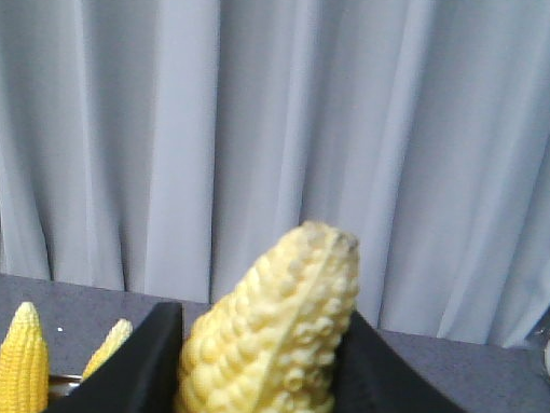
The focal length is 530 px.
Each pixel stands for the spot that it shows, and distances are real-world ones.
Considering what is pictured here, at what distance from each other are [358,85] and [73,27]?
0.359m

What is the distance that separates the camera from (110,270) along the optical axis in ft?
2.639

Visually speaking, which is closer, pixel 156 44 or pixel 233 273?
pixel 156 44

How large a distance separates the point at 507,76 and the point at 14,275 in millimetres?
749

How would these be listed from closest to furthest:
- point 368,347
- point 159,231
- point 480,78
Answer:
1. point 368,347
2. point 480,78
3. point 159,231

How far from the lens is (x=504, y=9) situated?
0.602 metres

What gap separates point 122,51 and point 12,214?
296mm

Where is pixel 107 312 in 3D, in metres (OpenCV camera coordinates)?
(-0.253, 0.160, 0.803)

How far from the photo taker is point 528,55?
615 mm

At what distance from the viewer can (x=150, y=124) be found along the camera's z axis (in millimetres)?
707

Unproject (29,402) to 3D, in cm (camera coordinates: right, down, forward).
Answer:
(-20.3, 16.3, 44.1)

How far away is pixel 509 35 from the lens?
61.2cm

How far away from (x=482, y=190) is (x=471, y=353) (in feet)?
0.816

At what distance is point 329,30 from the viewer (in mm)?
635

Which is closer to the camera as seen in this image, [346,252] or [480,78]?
[346,252]

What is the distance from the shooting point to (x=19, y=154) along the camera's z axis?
0.739 m

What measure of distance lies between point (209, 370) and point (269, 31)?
1.935 ft

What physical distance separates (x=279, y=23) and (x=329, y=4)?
0.060 meters

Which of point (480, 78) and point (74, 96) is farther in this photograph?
point (74, 96)

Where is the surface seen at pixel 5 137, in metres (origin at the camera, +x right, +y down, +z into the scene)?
(-0.365, -0.094, 0.720)

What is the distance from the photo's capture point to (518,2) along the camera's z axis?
59.7 cm

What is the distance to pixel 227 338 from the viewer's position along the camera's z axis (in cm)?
10.4

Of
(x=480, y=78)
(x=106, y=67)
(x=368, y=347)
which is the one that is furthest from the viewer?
(x=106, y=67)
